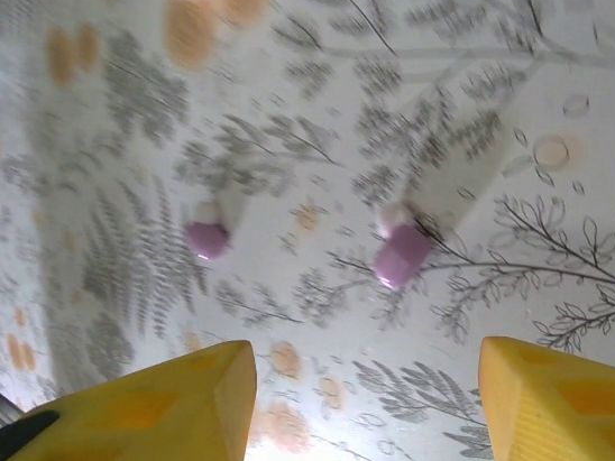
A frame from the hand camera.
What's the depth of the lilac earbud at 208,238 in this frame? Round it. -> It's roughly 20 cm from the lens.
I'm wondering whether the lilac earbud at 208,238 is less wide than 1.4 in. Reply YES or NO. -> YES
